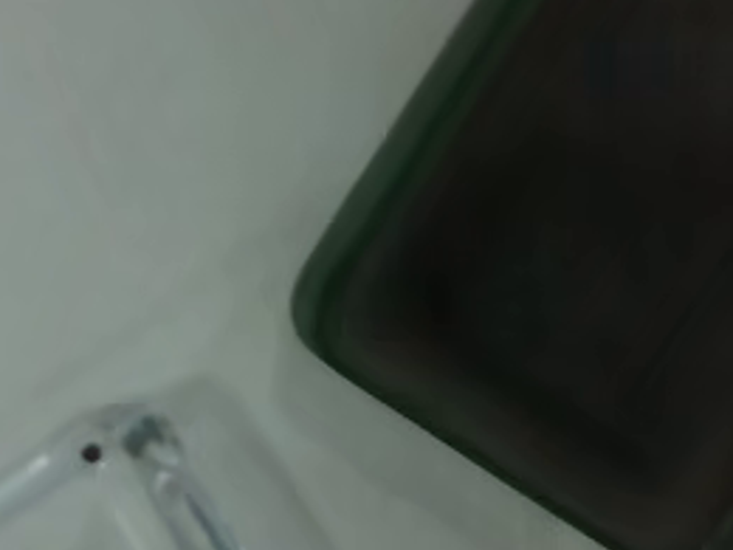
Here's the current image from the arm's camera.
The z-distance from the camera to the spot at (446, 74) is 22.3 centimeters.
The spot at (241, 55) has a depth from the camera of 21.9 centimeters.
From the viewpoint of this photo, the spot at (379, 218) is 22.0 centimeters away.
